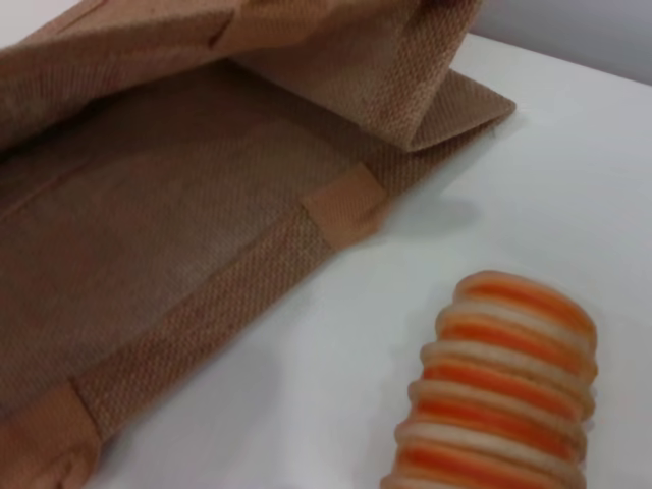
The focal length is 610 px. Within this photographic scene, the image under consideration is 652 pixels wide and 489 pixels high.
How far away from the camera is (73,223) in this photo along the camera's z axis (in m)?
0.300

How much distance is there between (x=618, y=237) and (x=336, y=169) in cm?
13.1

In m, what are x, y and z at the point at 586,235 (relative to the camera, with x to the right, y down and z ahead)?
(0.111, -0.004, 0.273)

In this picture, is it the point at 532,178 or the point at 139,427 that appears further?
the point at 532,178

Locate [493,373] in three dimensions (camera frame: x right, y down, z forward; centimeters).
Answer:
(5.3, 4.2, 20.6)

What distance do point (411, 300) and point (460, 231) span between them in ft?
0.138

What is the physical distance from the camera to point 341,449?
0.232 m

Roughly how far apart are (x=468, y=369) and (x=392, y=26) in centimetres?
15.0

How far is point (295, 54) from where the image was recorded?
303 millimetres

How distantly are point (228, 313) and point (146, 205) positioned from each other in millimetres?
77

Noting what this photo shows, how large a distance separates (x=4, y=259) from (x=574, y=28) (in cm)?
32.1

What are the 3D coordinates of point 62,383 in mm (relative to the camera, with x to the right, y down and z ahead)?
(-110, 56, 252)

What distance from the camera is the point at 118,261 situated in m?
0.285

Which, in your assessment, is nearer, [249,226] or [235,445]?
[235,445]

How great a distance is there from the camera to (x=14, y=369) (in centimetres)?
25.8

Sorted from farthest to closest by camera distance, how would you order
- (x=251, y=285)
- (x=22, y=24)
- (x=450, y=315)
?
(x=22, y=24) > (x=251, y=285) > (x=450, y=315)

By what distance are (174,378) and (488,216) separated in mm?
154

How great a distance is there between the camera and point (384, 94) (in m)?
0.276

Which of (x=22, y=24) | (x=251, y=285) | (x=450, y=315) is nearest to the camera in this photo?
(x=450, y=315)

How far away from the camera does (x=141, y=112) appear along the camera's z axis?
336 mm

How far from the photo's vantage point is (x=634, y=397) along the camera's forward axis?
23.3 cm

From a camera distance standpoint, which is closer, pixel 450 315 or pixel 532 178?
pixel 450 315

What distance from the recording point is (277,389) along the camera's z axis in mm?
247
